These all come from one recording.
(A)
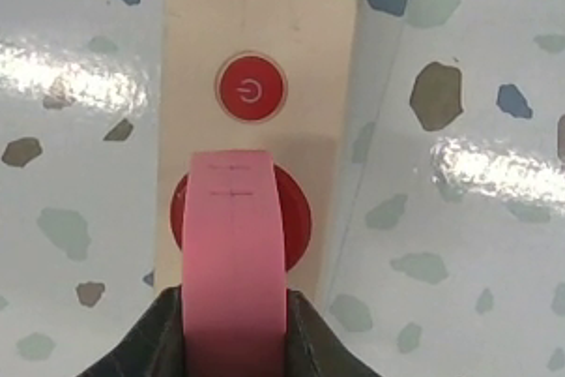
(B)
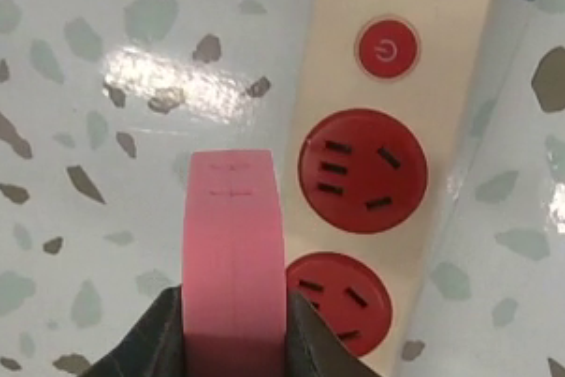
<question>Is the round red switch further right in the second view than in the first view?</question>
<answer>yes</answer>
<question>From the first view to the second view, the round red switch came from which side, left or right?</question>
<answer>left</answer>
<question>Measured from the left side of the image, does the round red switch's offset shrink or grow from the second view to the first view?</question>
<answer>shrink</answer>
